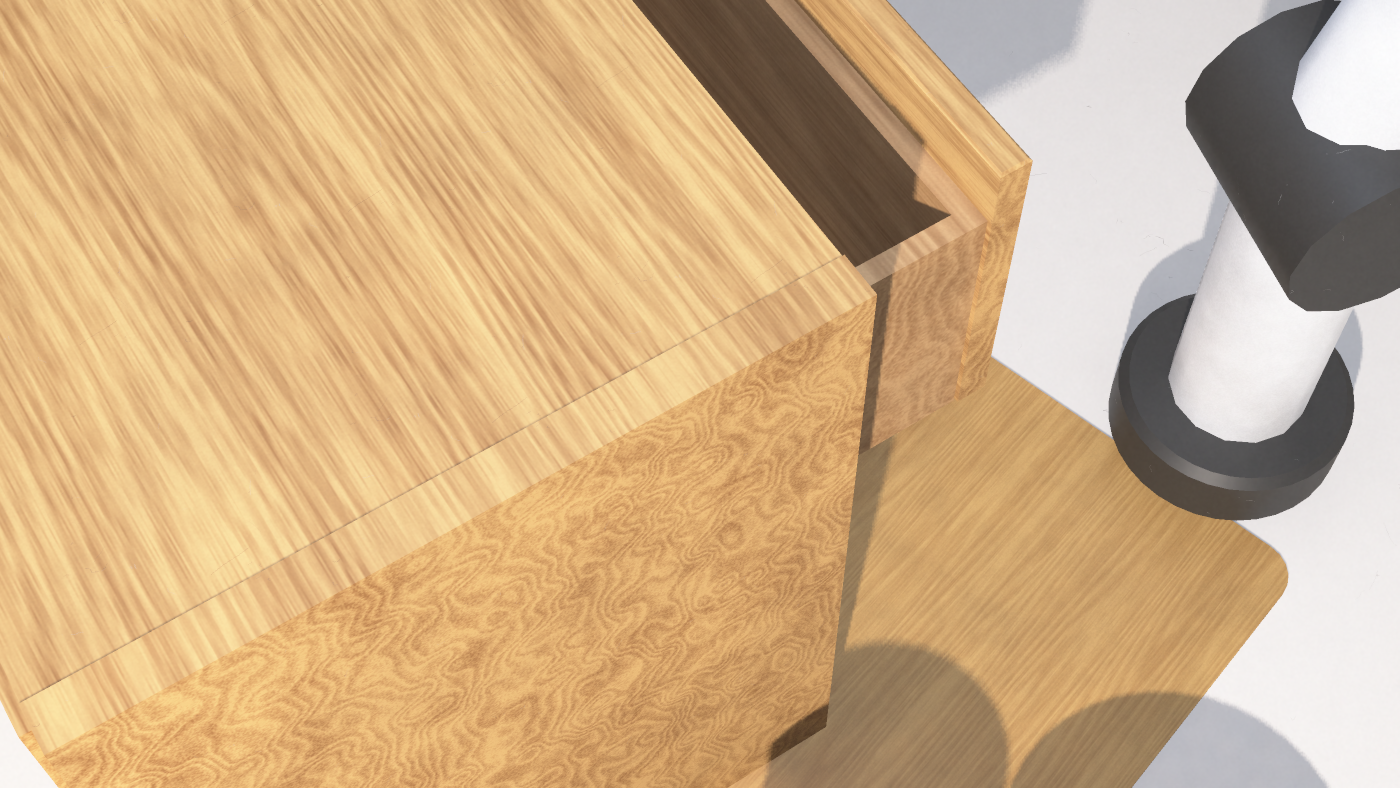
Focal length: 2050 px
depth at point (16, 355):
56.2 centimetres
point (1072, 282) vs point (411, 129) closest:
point (411, 129)
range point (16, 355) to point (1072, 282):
53.6 centimetres
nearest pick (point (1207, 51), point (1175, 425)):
point (1175, 425)
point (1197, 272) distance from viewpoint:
95.9 centimetres
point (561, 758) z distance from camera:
70.2 centimetres
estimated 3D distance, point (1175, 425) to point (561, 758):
32.4 centimetres
